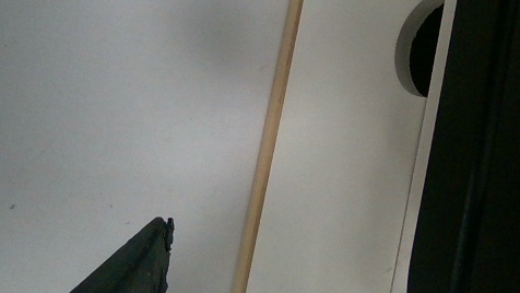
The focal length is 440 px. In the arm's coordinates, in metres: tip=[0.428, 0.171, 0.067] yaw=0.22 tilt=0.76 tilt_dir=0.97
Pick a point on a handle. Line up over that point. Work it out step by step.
Handle: at (492, 128)
Going straight down, the gripper lands at: (135, 151)
Gap right in the image ≈ 0.029 m
Gap up in the image ≈ 0.022 m
Image right, in the arm's axes = (cos(yaw), sin(yaw)) = (cos(0.22), sin(0.22)) = (0.976, 0.218)
Image up, in the arm's axes = (-sin(yaw), cos(yaw)) = (-0.218, 0.976)
Move = gap right · image right + gap up · image up = 0.029 · (0.976, 0.218) + 0.022 · (-0.218, 0.976) = (0.024, 0.028) m
Target = tip + move = (0.428, 0.171) + (0.024, 0.028) = (0.452, 0.199) m
Length of the move = √(0.024² + 0.028²) = 0.037 m
Lined up before the move (within 0.02 m)? 0.037 ≥ 0.02, so no
